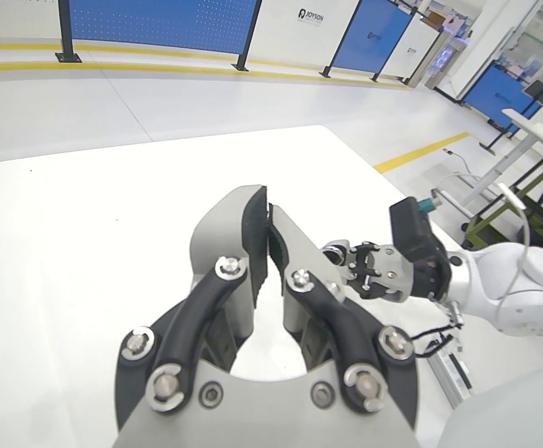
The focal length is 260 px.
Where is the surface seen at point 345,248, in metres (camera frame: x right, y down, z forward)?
(0.107, 0.036, 0.381)

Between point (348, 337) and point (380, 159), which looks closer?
point (348, 337)

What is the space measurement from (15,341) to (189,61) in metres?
2.442

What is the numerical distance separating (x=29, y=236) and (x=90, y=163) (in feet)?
0.520

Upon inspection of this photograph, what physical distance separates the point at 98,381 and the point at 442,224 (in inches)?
93.30

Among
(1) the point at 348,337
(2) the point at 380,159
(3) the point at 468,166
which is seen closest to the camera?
(1) the point at 348,337

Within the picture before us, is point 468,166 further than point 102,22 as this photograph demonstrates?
Yes

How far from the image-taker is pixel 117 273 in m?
0.340

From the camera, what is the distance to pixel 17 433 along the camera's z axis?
0.216m

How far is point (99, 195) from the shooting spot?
40.1 centimetres

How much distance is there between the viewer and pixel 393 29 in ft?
11.663

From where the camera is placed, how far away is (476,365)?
4.116 ft

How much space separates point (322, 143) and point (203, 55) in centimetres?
209.2

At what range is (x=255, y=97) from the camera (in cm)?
217.4

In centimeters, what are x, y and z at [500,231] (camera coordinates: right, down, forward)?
(188.3, 7.0, 204.5)

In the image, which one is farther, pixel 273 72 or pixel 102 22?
pixel 273 72

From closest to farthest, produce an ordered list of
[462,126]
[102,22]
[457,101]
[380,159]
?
[102,22], [380,159], [462,126], [457,101]

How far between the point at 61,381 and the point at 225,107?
1.954 metres

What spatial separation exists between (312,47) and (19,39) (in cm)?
271.9

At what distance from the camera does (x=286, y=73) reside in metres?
2.811

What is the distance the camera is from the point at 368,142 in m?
2.479

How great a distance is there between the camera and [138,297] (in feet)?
1.086

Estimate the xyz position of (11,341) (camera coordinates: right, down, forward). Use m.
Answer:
(-0.265, 0.121, 0.256)
